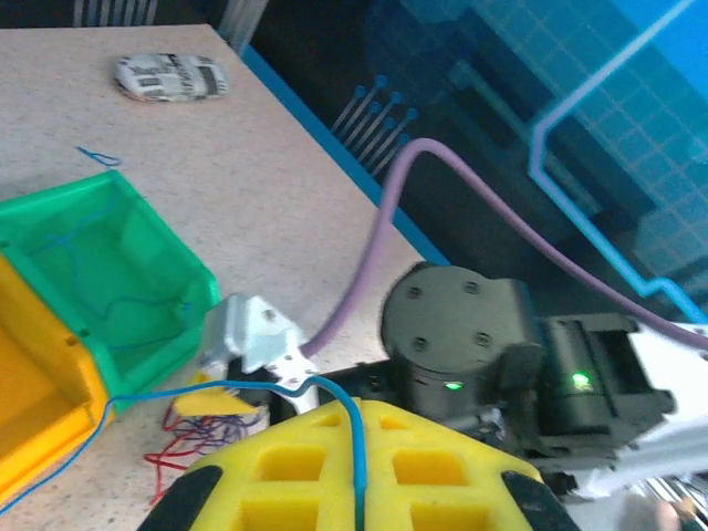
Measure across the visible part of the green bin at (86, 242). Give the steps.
Actual size ≈ 18.2 cm
Edge pixels: (50, 189), (183, 363)
Apparent size = √((183 - 50)² + (363 - 189)²) = 219 px
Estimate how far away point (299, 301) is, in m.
0.535
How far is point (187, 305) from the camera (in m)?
0.413
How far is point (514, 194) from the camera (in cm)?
66.2
